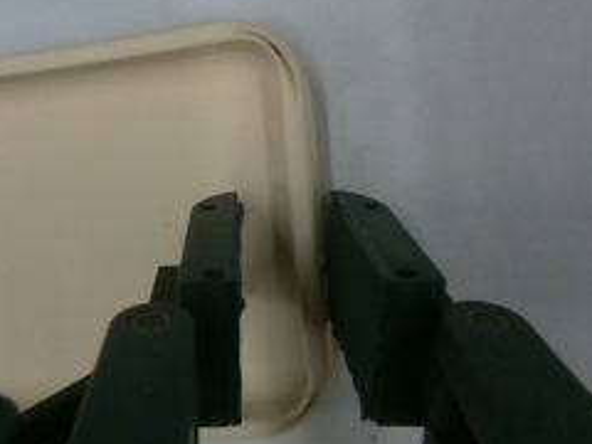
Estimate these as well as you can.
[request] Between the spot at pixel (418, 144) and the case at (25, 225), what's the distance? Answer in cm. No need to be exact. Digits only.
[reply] 9
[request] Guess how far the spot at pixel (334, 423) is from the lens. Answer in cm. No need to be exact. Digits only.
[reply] 12
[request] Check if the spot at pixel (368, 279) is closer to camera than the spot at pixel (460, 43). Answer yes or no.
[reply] Yes
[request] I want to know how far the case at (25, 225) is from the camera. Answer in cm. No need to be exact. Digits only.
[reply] 12
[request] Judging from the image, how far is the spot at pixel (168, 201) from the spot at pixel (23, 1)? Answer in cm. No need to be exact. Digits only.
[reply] 6
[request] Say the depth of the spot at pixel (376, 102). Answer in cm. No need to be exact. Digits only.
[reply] 11
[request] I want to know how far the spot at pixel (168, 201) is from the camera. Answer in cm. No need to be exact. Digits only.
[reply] 11
